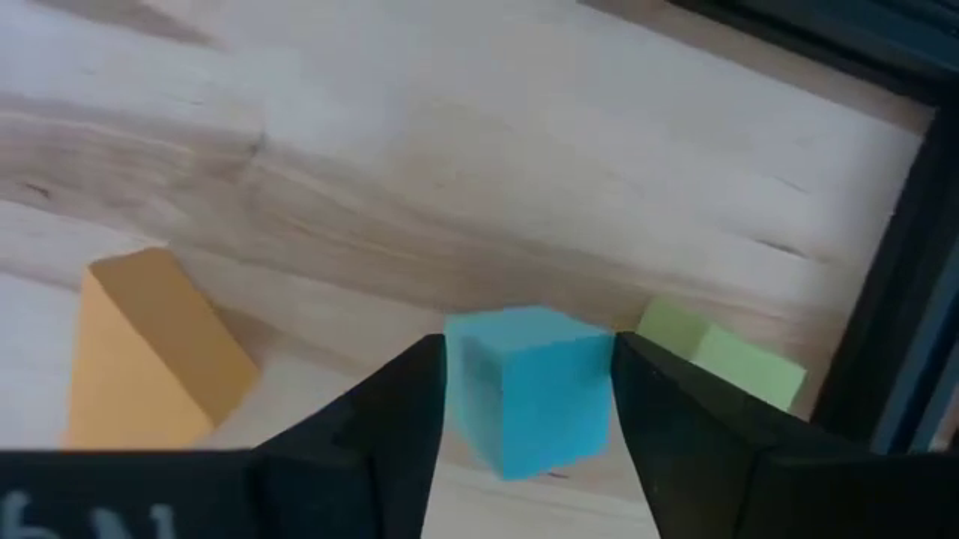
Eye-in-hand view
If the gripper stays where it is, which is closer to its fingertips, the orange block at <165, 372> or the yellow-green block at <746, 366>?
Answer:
the yellow-green block
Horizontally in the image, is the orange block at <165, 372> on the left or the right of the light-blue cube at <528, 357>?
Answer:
left
